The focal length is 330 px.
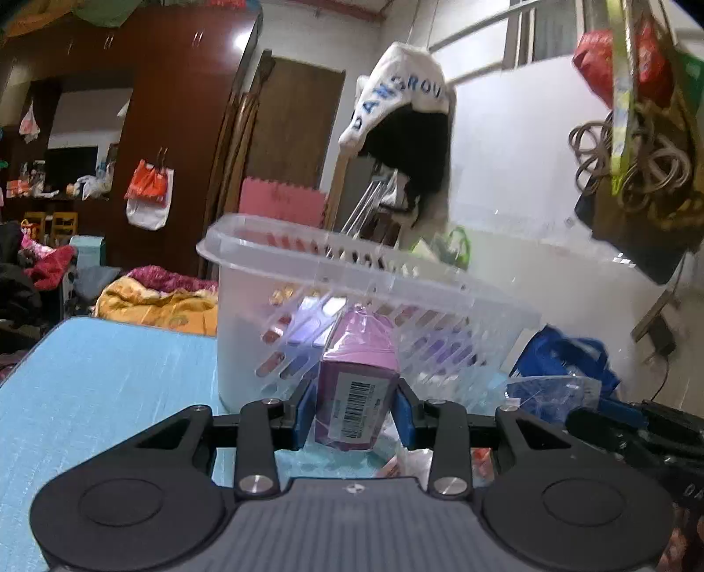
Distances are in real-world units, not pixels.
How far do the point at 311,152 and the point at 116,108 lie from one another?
6.128 ft

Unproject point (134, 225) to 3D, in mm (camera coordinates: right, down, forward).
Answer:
(-1564, -629, 1926)

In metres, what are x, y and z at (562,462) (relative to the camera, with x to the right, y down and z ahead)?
(0.047, 0.033, 0.057)

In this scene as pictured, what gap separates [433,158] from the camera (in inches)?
50.15

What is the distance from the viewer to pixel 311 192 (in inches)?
106.00

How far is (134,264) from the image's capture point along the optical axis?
2.003 m

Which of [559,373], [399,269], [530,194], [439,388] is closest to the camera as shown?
[439,388]

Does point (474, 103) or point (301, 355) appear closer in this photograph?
point (301, 355)

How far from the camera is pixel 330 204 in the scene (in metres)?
2.821

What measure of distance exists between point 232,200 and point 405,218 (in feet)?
5.287

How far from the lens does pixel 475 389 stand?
28.4 centimetres

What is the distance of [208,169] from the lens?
1.984 metres

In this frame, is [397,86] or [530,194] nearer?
[530,194]

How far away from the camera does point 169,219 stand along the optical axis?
200.4 centimetres

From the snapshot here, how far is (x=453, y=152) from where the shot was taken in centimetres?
126.3

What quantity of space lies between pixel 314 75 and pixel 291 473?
314.6 centimetres

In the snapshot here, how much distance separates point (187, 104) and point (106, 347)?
2.324 m

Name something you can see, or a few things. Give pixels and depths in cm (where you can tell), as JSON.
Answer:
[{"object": "purple box", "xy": [356, 396], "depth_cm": 13.8}, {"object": "blue bag", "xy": [568, 369]}, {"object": "light blue table", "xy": [100, 374], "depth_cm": 20.7}]
